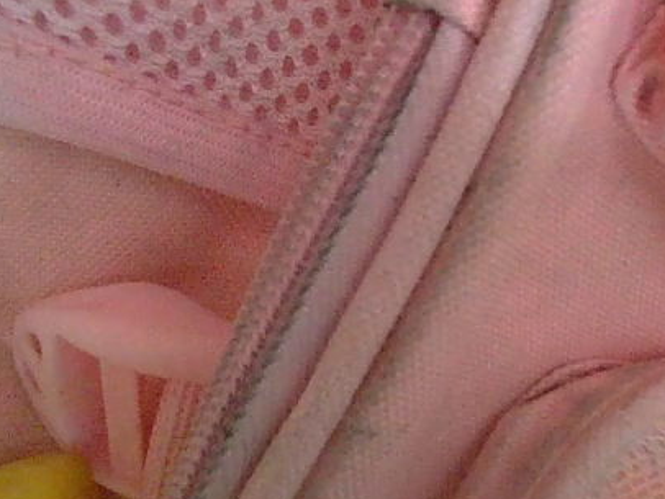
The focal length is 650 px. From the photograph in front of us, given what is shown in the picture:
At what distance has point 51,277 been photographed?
0.318 ft

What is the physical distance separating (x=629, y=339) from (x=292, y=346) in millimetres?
51

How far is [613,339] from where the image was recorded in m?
0.09

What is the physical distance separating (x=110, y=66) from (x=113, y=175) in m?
0.01

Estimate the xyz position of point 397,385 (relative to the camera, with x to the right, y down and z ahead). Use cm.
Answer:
(0.9, 1.8, 8.6)

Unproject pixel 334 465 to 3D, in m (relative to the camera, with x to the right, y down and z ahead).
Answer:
(0.000, 0.029, 0.087)

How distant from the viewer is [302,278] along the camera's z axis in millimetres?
86

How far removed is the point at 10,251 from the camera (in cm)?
9.5

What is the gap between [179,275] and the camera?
3.98 inches

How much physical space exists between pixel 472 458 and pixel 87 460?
0.06 meters

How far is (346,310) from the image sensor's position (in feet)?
0.28

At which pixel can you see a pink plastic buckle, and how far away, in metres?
(100,364), 0.093 metres

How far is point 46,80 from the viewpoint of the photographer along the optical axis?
90 millimetres

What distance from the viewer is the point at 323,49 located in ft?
0.32

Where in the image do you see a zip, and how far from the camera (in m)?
[315,329], 0.086 m
